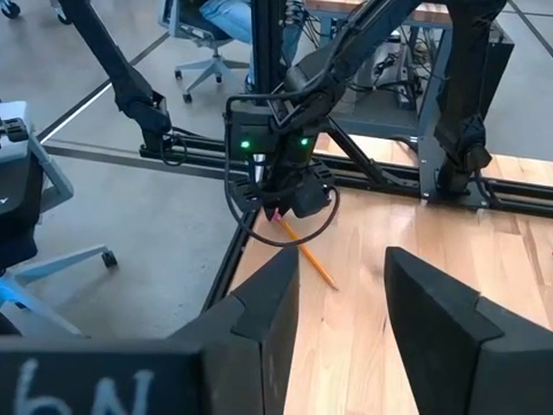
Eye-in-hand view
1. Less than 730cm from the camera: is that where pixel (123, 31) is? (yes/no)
yes
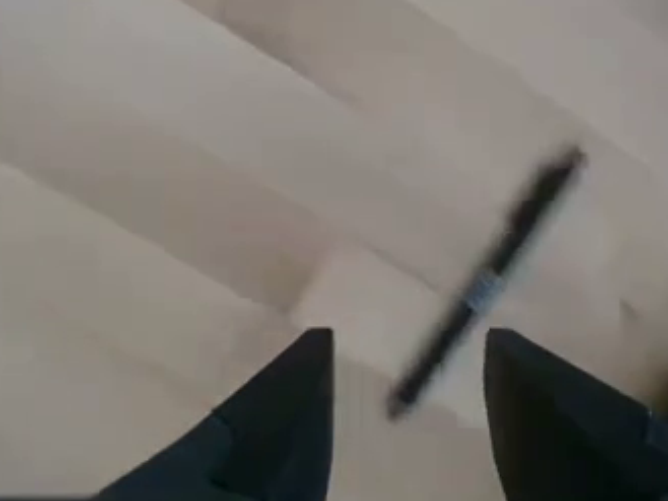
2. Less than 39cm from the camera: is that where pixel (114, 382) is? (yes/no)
yes
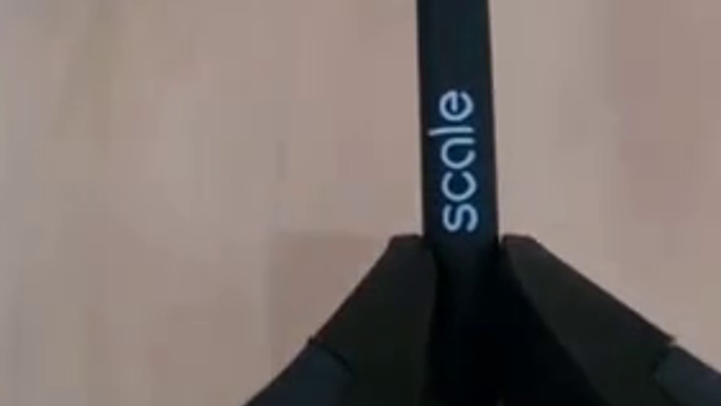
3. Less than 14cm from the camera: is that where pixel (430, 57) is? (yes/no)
yes
